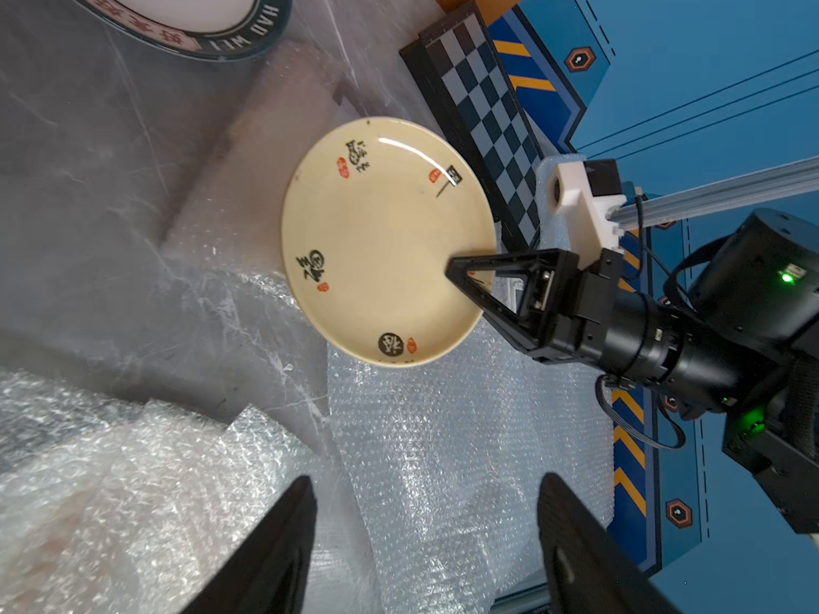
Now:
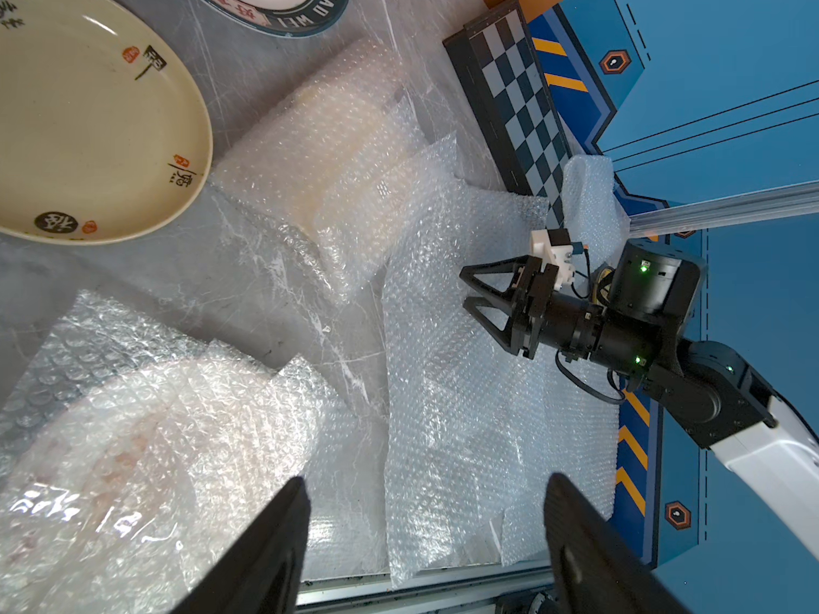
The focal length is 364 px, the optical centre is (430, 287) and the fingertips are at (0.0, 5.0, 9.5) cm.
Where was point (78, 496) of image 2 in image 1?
out of view
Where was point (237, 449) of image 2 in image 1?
[187, 517]
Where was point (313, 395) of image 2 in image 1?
[270, 447]
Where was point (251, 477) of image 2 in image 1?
[205, 545]
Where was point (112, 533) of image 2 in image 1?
out of view
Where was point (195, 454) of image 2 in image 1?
[136, 530]
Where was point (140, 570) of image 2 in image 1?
out of view
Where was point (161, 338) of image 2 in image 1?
[86, 406]
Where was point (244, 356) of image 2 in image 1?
[188, 413]
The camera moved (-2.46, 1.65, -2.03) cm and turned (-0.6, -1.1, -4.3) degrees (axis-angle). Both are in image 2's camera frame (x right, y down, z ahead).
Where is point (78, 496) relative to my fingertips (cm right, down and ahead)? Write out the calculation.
Match in image 1: out of view, so can't triangulate
Depth by eye ≈ 20.2 cm
Right of the camera ≈ -19.5 cm
Down from the camera ≈ 10.9 cm
Offset = (right, down, depth) − fingertips = (-19.5, 10.9, 20.2) − (0.0, 5.0, 9.5) = (-19.5, 5.9, 10.7) cm
Is that point where the fingertips would close? no
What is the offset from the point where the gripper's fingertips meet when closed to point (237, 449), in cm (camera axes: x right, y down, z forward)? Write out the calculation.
Match in image 1: (187, 517)
Lens distortion: small
With the camera's turn undone = (187, 517) rotated by (0.6, 1.1, 4.3) degrees = (182, 491)
Parallax in x = 182 − 237 = -55 px
Pixels from centre = 182 − 430 = -248 px
Depth = (focal length × move right − pixels from centre × move ahead) / parallax = (364 × (-2.46) − (-248) × (-2.03)) / (-55) = (-895.44 − 503.44) / (-55) = -1398.88 / (-55) = 25.4 cm
Right of the camera ≈ -13.3 cm
Down from the camera ≈ 10.6 cm
Offset = (right, down, depth) − fingertips = (-13.3, 10.6, 25.4) − (0.0, 5.0, 9.5) = (-13.3, 5.6, 15.9) cm
Is that point where the fingertips would close? no
